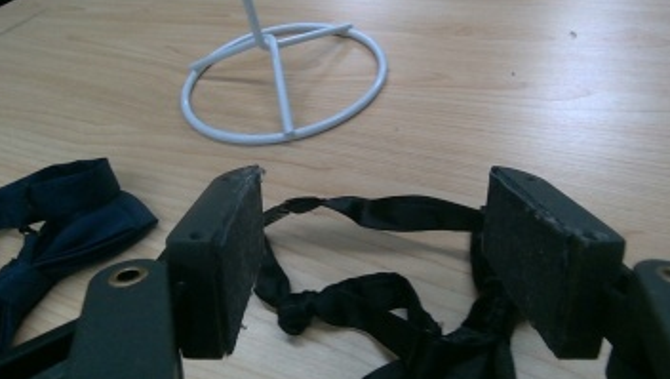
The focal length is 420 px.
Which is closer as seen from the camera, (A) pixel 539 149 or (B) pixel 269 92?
(A) pixel 539 149

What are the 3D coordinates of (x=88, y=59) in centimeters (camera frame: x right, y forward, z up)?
(-20.1, 33.6, 10.6)

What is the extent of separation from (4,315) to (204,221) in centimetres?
15.2

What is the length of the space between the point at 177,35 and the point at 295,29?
0.347 ft

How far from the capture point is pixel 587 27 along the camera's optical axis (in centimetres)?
26.9

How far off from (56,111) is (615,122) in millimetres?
348

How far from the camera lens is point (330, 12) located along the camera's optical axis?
13.20 inches

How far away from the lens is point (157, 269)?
0.220 ft

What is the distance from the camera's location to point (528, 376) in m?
0.134

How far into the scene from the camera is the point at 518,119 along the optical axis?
21.7 centimetres

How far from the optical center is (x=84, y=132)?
0.870ft

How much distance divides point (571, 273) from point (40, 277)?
0.201 m

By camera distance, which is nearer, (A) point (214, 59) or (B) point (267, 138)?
(B) point (267, 138)

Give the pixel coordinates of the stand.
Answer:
(284, 86)

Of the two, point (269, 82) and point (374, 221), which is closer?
point (374, 221)

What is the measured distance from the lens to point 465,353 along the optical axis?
0.130 m

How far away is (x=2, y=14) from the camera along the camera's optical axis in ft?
1.455

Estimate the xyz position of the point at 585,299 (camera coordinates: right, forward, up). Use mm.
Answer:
(42, 69, -19)
